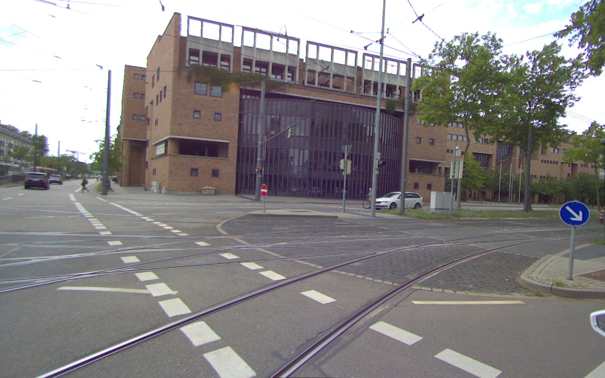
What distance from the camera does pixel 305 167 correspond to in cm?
3830

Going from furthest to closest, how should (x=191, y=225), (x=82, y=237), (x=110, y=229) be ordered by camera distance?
(x=191, y=225) → (x=110, y=229) → (x=82, y=237)

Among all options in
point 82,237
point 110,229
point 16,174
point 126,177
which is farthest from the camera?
point 126,177

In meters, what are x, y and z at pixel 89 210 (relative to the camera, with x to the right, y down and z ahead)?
(-9.70, 0.85, 14.02)

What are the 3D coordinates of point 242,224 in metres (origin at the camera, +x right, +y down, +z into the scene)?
(-2.37, 1.21, 11.86)

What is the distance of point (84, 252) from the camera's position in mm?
6465

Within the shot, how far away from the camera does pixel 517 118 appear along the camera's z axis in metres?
28.4

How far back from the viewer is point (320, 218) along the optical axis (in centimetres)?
1460

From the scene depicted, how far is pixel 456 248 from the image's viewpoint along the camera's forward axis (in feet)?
28.2

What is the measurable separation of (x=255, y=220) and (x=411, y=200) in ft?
51.6

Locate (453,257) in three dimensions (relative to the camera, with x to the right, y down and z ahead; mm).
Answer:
(3604, 1531, 7507)

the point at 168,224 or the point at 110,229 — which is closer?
the point at 110,229

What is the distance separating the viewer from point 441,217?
18.4 m

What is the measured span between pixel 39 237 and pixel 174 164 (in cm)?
3005

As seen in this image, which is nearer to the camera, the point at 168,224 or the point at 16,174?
the point at 168,224

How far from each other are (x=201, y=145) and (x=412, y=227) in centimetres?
3647

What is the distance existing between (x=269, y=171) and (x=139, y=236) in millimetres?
32859

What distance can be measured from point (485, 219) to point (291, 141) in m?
24.3

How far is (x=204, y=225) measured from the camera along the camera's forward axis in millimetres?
10900

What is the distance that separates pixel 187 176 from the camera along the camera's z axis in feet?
120

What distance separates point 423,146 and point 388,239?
41343 mm

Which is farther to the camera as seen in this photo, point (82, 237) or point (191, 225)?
point (191, 225)

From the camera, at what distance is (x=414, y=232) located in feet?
37.5
